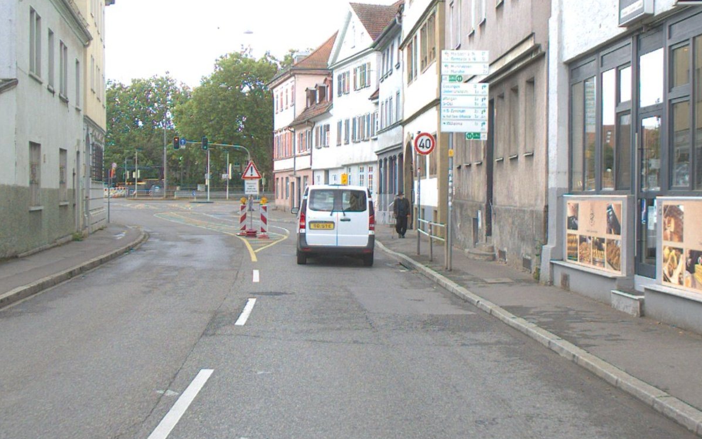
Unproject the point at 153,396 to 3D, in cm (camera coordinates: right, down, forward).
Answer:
(-158, 135, 757)

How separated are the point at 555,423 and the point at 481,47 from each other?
55.9 feet

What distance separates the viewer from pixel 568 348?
1003 centimetres

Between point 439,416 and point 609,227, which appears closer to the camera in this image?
point 439,416

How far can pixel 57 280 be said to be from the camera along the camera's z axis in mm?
17737

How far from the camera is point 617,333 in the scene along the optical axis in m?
10.8

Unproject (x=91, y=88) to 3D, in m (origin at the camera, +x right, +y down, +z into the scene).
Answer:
(-10.40, -4.99, 37.80)

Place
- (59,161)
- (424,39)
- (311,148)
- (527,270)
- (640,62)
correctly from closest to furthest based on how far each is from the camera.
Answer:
(640,62) < (527,270) < (59,161) < (424,39) < (311,148)

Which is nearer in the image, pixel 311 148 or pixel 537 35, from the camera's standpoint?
pixel 537 35

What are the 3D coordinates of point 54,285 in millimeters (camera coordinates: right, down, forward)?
(-5491, 1162, 17561)

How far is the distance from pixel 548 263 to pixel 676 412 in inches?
382

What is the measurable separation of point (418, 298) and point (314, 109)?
194ft

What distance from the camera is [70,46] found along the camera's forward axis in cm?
3164

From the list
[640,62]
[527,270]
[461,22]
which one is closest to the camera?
[640,62]

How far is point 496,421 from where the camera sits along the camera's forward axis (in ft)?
22.8

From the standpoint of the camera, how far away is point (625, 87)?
1396cm

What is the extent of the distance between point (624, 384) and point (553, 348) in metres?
2.32

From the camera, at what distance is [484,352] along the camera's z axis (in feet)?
33.5

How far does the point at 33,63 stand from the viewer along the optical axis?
24.5 m

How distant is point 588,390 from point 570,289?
7.56 m

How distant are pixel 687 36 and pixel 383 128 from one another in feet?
136

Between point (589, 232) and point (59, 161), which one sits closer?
point (589, 232)

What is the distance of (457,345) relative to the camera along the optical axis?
35.2 feet
